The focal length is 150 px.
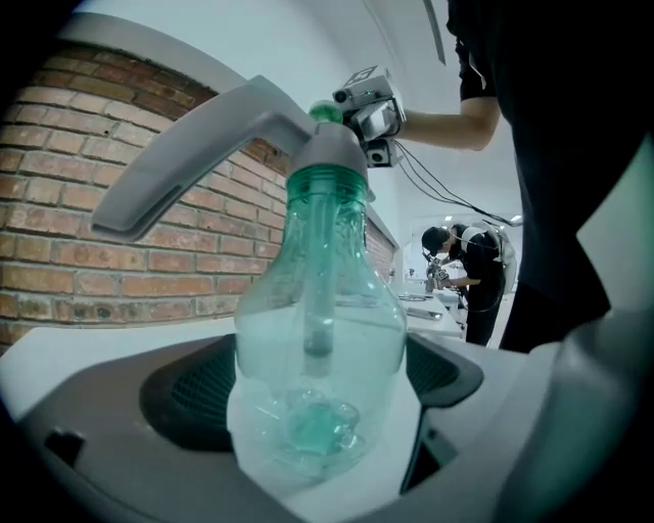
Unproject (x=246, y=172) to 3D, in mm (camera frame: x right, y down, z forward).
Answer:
(-266, -304, 437)

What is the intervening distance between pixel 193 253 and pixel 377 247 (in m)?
1.825

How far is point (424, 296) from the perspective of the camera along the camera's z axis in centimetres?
84.9

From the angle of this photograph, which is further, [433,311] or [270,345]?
[433,311]

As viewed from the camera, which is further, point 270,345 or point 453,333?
point 453,333

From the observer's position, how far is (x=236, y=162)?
401 mm

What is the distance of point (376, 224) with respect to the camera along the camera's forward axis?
1.578 metres

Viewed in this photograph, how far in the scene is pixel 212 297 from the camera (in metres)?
0.361

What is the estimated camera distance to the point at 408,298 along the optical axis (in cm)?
78.1

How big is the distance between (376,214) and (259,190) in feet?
3.510

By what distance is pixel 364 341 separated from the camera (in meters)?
0.063

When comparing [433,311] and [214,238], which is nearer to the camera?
[214,238]

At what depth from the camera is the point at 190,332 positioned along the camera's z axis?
0.861 feet

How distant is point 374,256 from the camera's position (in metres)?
1.759

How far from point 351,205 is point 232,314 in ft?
1.580

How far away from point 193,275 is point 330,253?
424 mm

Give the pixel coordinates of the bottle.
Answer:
[317, 318]

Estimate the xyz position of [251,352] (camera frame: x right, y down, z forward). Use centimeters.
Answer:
(-3.6, 4.4, 6.4)
